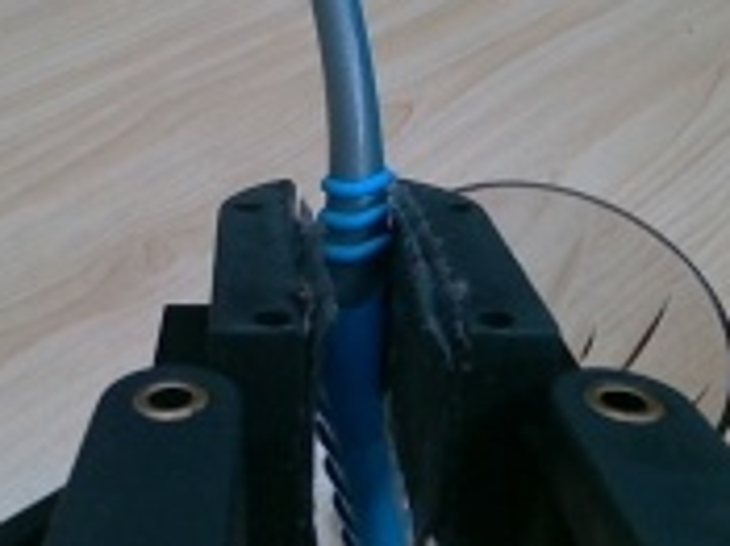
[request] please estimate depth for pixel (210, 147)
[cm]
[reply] Estimated at 34.5 centimeters.
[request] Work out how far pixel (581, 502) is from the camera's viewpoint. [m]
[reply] It's 0.067 meters away.
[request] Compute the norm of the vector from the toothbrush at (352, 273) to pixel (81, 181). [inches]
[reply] That's roughly 10.0 inches.
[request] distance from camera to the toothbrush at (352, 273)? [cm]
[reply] Around 9.9 centimeters.
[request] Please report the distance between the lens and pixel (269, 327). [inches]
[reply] Close to 3.1 inches.
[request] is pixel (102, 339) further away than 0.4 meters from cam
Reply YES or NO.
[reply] NO
